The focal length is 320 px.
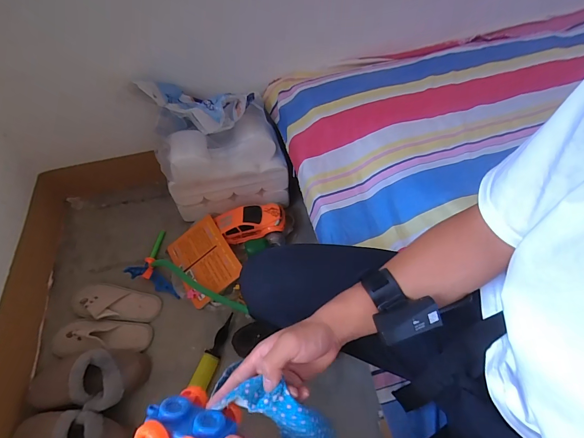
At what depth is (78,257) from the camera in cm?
104.4

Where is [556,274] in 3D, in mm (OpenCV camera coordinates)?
(238, 50, 287)

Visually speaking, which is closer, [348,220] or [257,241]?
[348,220]

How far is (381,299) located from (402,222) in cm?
33.4

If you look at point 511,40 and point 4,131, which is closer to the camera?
point 4,131

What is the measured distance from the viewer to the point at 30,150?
39.66 inches

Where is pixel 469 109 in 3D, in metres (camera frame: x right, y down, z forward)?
(0.482, -0.296, 0.862)

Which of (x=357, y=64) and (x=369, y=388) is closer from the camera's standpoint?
(x=369, y=388)

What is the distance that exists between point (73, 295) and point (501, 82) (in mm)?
1396

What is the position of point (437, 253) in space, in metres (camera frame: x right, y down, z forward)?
(0.174, 0.041, 0.383)

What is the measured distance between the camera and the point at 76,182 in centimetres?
112.5

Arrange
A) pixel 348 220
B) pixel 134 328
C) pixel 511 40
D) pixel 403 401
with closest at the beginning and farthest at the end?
pixel 403 401 → pixel 348 220 → pixel 134 328 → pixel 511 40

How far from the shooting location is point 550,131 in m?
0.295

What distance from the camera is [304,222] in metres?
1.105

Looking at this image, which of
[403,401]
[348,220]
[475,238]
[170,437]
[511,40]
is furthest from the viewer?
[511,40]

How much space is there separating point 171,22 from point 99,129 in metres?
0.445

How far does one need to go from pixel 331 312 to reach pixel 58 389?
2.630 ft

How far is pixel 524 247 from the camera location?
0.316 metres

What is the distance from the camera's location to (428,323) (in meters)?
0.348

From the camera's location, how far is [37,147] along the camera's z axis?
3.316ft

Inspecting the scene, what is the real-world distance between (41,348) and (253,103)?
0.898m

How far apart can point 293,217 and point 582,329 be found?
2.843ft

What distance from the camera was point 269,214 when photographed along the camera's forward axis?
99.9cm
